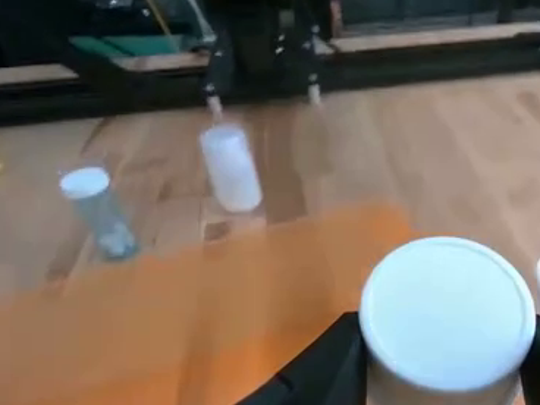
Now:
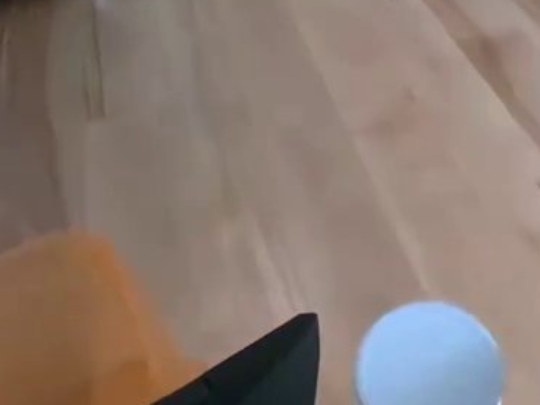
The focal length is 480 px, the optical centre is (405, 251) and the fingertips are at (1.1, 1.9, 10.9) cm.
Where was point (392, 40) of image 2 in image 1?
[519, 148]
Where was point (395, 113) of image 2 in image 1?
[523, 190]
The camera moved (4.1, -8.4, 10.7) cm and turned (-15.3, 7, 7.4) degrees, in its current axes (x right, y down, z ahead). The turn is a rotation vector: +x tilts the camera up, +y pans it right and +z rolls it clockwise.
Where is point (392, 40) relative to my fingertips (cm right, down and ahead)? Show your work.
Same point in image 1: (519, 148)
Lens distortion: small
Without the rotation = (519, 148) rotated by (15.3, -7, -7.4) degrees = (443, -6)
Disparity in x = 443 - 392 = 51 px
Pixels from centre = 443 - 405 = 38 px
Depth = (focal length · move right - pixels from centre · move ahead) / disparity = (480 · 4.1 - 38 · 10.7) / 51 = (1968 - 406.6) / 51 = 1561.4 / 51 = 30.6 cm
Right of the camera ≈ -0.8 cm
Down from the camera ≈ -13.6 cm
Offset = (right, down, depth) - fingertips = (-0.8, -13.6, 30.6) - (1.1, 1.9, 10.9) = (-1.9, -15.5, 19.7) cm
Would closing now pinch that exact spot? no
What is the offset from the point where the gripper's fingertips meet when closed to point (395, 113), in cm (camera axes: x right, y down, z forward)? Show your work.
Same point in image 1: (523, 190)
Lens distortion: small
Without the rotation = (523, 190) rotated by (15.3, -7, -7.4) degrees = (451, 43)
Disparity in y = 43 - 113 = -70 px
Pixels from centre = 43 - 251 = -208 px
Depth = (focal length · move down - pixels from centre · move ahead) / disparity = (480 · (-8.4) - (-208) · 10.7) / (-70) = (-4032 - (-2225.6)) / (-70) = -1806.4 / (-70) = 25.8 cm
Right of the camera = (x - centre x) · depth / focal length = (395 - 405) · 25.8 / 480 = -0.5 cm
Down from the camera = (y - centre y) · depth / focal length = (113 - 251) · 25.8 / 480 = -7.4 cm
Offset = (right, down, depth) - fingertips = (-0.5, -7.4, 25.8) - (1.1, 1.9, 10.9) = (-1.6, -9.3, 14.9) cm
Would closing now pinch that exact spot? no
